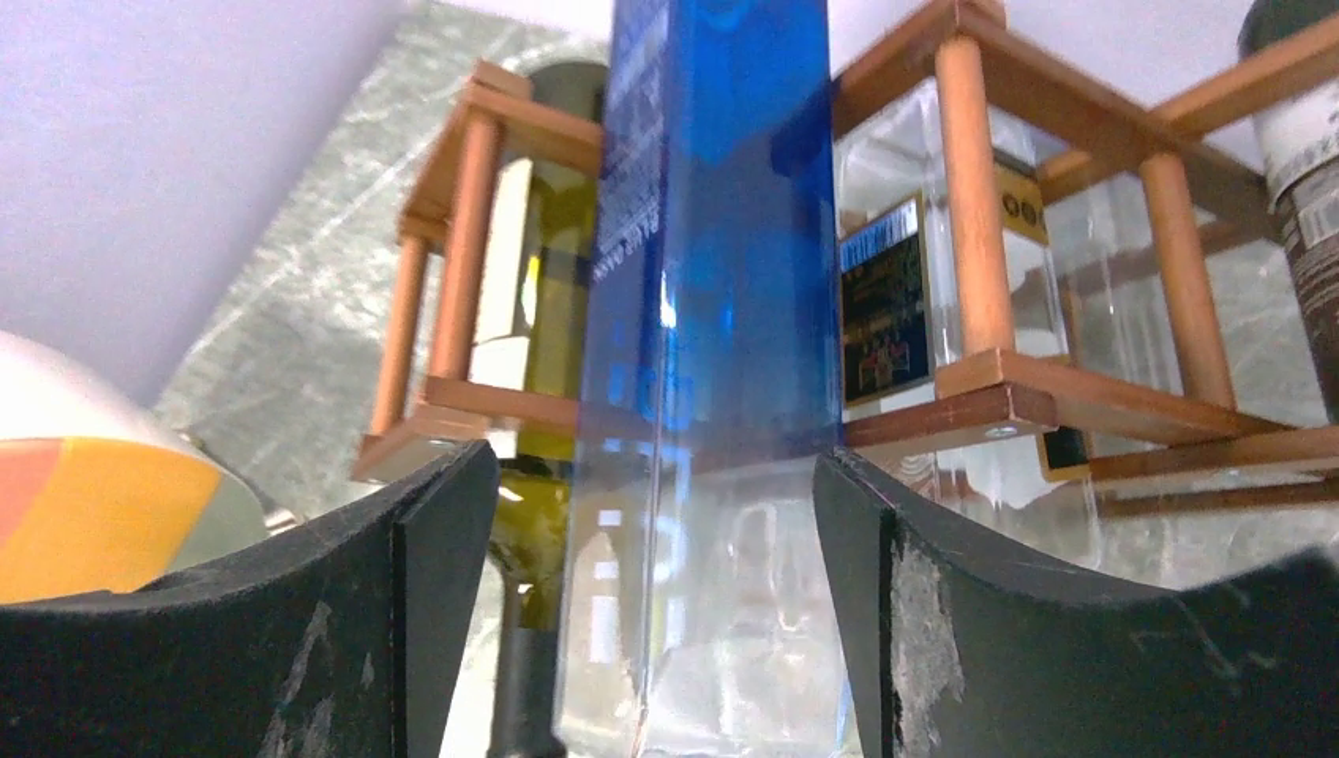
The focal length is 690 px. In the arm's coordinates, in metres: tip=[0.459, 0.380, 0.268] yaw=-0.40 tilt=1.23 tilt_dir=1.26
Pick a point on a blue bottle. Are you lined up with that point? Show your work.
Blue bottle: pixel (705, 671)
Spot straight below the gripper: (673, 475)
Offset right in the picture ≈ 0.004 m
Offset up in the picture ≈ -0.044 m
Picture right, in the arm's axes = (cos(yaw), sin(yaw)) = (cos(-0.40), sin(-0.40)) = (0.921, -0.389)
Picture up, in the arm's axes = (-sin(yaw), cos(yaw)) = (0.389, 0.921)
Move = offset right · picture right + offset up · picture up = 0.004 · (0.921, -0.389) + (-0.044) · (0.389, 0.921) = (-0.013, -0.042) m
Target = tip + move = (0.459, 0.380) + (-0.013, -0.042) = (0.446, 0.338) m
Length of the move = √((-0.013)² + (-0.042)²) = 0.044 m
Lined up (within 0.02 m)? 0.044 ≥ 0.02, so no
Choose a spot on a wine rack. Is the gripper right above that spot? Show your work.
Wine rack: pixel (1006, 394)
Spot straight below the gripper: (673, 475)
Offset right in the picture ≈ 0.079 m
Offset up in the picture ≈ 0.017 m
Picture right, in the arm's axes = (cos(yaw), sin(yaw)) = (cos(-0.40), sin(-0.40)) = (0.921, -0.389)
Picture up, in the arm's axes = (-sin(yaw), cos(yaw)) = (0.389, 0.921)
Move = offset right · picture right + offset up · picture up = 0.079 · (0.921, -0.389) + 0.017 · (0.389, 0.921) = (0.079, -0.015) m
Target = tip + move = (0.459, 0.380) + (0.079, -0.015) = (0.538, 0.365) m
Length of the move = √(0.079² + (-0.015)²) = 0.080 m
Lined up (within 0.02 m)? 0.080 ≥ 0.02, so no
